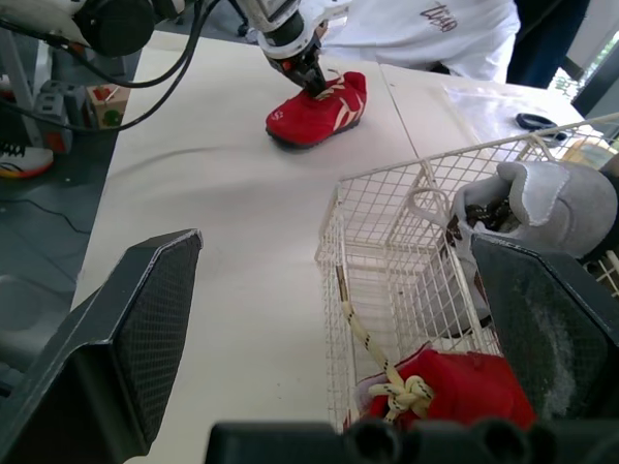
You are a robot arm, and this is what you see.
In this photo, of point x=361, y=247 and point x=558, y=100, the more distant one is point x=558, y=100.
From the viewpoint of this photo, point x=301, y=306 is 352 mm away.
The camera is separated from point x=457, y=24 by 862 mm.
